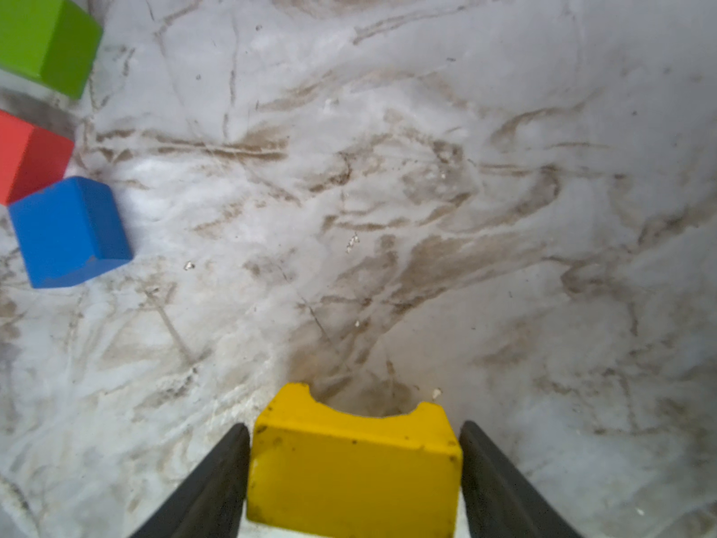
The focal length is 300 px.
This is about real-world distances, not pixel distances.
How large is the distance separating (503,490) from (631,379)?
7.1 centimetres

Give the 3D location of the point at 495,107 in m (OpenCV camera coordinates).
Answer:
(0.049, -0.054, 0.108)

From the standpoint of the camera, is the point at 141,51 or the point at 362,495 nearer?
the point at 362,495

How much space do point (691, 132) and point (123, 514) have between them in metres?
0.246

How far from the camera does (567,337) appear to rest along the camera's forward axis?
10.6 cm

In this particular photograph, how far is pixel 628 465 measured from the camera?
0.104 meters

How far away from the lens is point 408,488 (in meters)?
0.079

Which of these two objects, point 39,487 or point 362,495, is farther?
point 39,487

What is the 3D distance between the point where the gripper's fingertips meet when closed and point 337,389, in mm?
20

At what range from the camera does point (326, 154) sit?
11.2cm

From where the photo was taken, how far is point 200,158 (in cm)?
11.6

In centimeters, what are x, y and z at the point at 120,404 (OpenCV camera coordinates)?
(-9.4, 5.0, 11.9)

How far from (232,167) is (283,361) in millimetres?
72

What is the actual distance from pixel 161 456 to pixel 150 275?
0.066m

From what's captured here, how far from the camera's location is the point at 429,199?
0.109 meters

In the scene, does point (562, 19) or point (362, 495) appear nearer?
point (362, 495)

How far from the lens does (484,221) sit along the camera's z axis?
108mm

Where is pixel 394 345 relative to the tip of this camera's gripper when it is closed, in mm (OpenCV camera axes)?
(15, -23, 16)

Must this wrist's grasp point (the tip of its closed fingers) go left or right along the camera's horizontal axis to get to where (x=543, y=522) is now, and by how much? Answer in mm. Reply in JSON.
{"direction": "right", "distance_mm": 39}

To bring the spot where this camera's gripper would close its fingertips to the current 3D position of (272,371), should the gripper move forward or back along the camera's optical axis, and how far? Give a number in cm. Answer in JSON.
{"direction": "forward", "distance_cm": 1.9}

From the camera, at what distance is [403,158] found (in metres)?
0.110

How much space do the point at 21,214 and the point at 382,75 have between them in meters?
0.139

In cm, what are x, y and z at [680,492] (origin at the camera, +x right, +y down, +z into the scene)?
(10.8, 7.0, 10.3)

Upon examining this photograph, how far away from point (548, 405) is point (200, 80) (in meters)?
0.171

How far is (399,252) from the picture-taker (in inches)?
4.34
